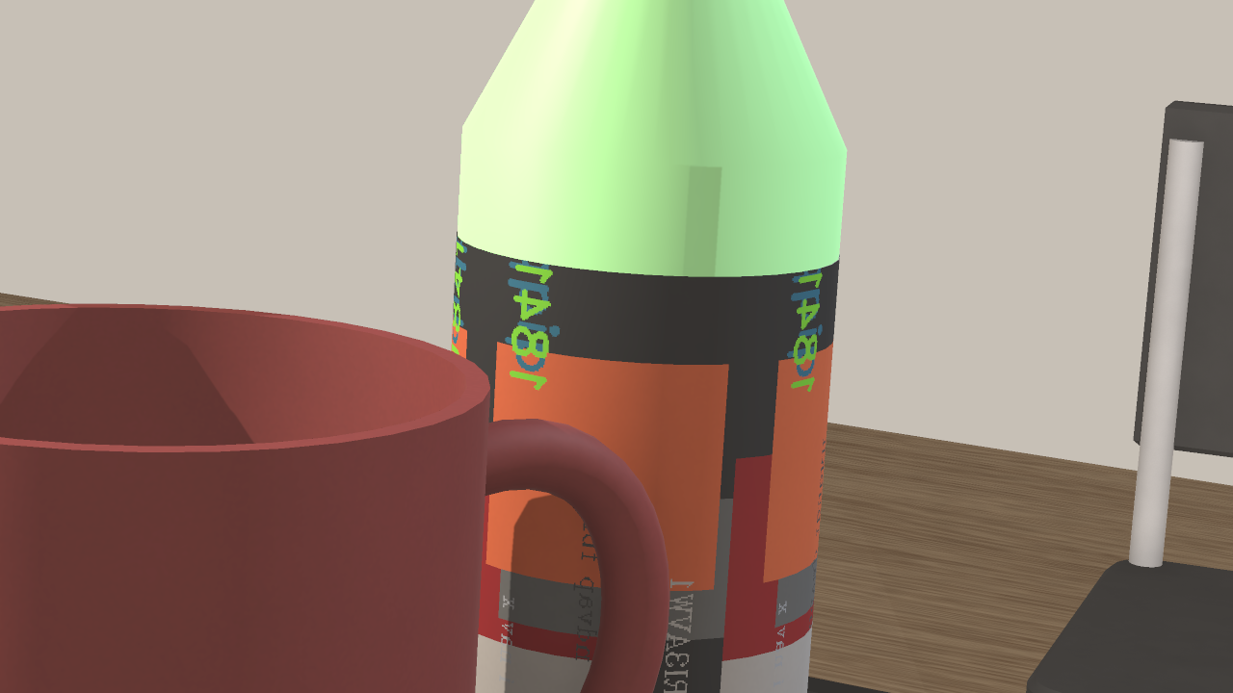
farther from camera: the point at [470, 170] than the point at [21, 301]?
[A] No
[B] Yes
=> [A]
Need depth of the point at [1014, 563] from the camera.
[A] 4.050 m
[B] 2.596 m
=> [A]
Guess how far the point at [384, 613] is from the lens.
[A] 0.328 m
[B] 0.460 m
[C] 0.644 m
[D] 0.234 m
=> [A]
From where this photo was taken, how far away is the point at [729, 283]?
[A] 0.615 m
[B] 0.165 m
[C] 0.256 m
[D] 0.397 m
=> [D]
